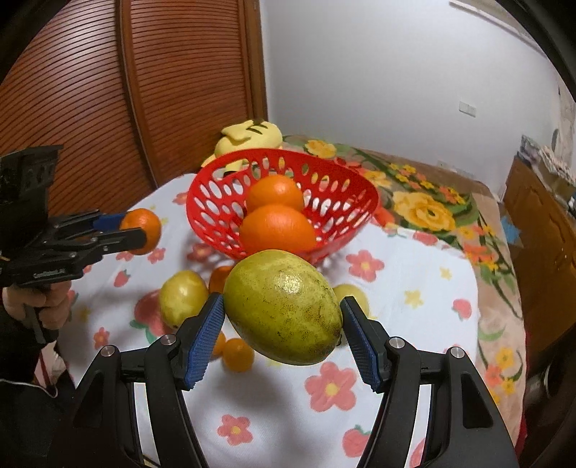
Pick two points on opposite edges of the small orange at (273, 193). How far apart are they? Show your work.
Real size ≈ 7.6 cm
Edges: (247, 194), (301, 192)
Apparent size = √((301 − 247)² + (194 − 192)²) = 54 px
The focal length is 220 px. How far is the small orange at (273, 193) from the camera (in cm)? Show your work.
Depth = focal length × real size / apparent size = 220 × 7.6 / 54 = 31.0 cm
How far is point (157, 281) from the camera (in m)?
0.280
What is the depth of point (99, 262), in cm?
30.5
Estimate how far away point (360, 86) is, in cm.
150.9
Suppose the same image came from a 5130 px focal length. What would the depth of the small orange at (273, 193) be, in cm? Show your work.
Depth = focal length × real size / apparent size = 5130 × 7.6 / 54 = 722.0 cm
